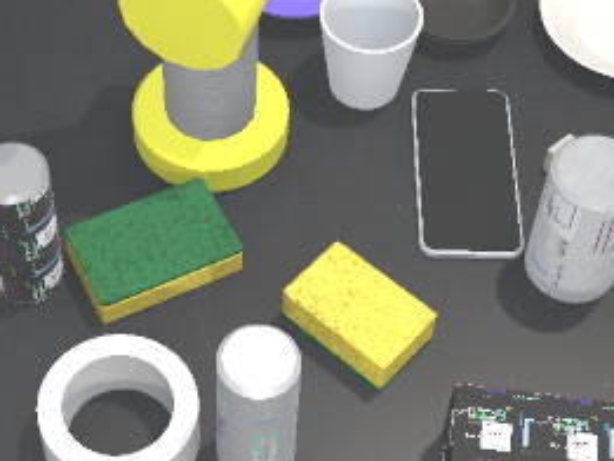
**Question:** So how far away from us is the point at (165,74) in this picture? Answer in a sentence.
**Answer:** That's 1.146 meters.

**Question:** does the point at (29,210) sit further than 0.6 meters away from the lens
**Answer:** Yes

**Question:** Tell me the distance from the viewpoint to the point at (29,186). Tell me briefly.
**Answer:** 1.024 meters, roughly.

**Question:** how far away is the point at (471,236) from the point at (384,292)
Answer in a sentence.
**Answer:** I'd say 0.103 meters.

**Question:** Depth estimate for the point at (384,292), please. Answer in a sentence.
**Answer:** I'd estimate 1.104 meters.

